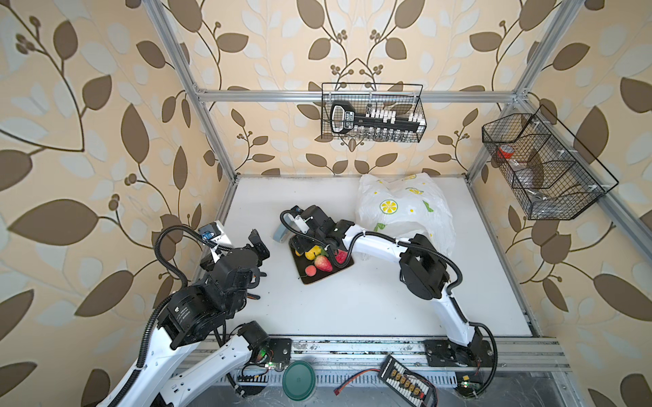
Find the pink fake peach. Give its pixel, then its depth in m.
(311, 270), 0.884 m
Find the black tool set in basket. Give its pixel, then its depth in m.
(344, 119), 0.861 m
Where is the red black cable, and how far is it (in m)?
(353, 377), 0.715 m
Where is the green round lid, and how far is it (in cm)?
(299, 380), 62.5 cm
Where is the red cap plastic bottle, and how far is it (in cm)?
(522, 173), 71.4 cm
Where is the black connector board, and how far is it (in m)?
(402, 380), 0.694 m
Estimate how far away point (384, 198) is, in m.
0.926
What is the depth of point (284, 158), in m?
1.185
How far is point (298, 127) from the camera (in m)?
1.047
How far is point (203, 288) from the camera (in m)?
0.462
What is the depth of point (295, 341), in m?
0.790
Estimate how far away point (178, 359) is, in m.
0.403
